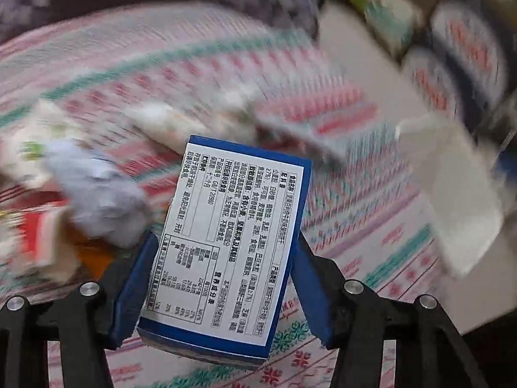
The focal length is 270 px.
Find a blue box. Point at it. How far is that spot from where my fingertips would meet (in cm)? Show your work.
Where the fingertips would meet: pixel (221, 240), depth ≈ 13.1 cm
Blue box: pixel (227, 243), depth ≈ 10.6 cm
Ahead = object depth - fingertip depth = 10.6 - 13.1 = -2.5 cm
Right of the fingertips ≈ 0.3 cm
Down from the fingertips ≈ -0.5 cm
Distance = √(ahead² + right² + down²) = √((-2.5)² + 0.3² + (-0.5)²) = 2.6 cm
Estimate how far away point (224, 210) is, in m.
0.112
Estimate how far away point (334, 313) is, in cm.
6.7
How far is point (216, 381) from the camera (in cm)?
15.9
